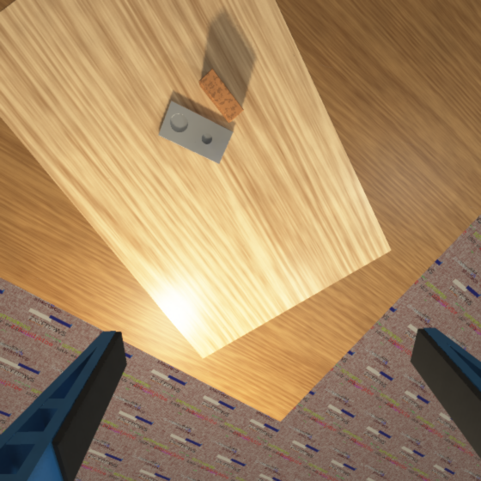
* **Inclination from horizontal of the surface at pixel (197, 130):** 1 degree
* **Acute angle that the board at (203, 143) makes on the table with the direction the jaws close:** 26 degrees
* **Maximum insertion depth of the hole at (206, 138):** 5 millimetres
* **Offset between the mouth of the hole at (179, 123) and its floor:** 4 millimetres
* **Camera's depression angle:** 70 degrees
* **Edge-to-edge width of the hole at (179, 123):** 22 millimetres
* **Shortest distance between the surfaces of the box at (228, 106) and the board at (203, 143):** 7 millimetres
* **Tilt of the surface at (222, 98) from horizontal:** 0 degrees
